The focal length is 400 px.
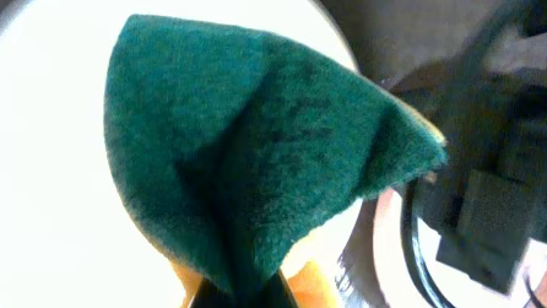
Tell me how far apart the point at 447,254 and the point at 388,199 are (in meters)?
0.085

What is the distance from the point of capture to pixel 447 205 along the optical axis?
0.178 m

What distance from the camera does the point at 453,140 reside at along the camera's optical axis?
0.577 feet

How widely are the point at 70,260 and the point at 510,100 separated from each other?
0.204 m

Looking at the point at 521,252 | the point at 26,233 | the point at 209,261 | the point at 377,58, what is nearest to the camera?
the point at 209,261

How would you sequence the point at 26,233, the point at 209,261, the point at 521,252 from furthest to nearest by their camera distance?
the point at 26,233 → the point at 521,252 → the point at 209,261

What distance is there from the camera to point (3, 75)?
0.159 meters

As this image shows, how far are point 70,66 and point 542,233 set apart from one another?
0.210m

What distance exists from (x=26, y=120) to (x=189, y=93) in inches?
4.47

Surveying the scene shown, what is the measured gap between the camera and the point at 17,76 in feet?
0.531

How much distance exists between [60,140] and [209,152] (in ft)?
0.374

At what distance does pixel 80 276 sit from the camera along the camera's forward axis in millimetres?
185

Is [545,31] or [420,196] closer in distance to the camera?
[545,31]

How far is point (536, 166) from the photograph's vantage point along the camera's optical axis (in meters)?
0.150

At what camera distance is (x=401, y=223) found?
261mm

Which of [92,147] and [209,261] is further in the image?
[92,147]

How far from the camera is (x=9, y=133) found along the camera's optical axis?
163 millimetres

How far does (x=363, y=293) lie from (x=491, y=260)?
0.422 feet

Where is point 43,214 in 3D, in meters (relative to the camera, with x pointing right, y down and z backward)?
(-0.104, 0.027, -0.174)

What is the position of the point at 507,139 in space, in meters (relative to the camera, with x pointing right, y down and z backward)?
(0.089, -0.006, -0.158)

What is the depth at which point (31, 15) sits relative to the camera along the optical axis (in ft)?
0.529

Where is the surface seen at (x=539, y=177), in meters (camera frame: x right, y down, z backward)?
(0.095, 0.008, -0.149)

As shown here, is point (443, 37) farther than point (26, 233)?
Yes
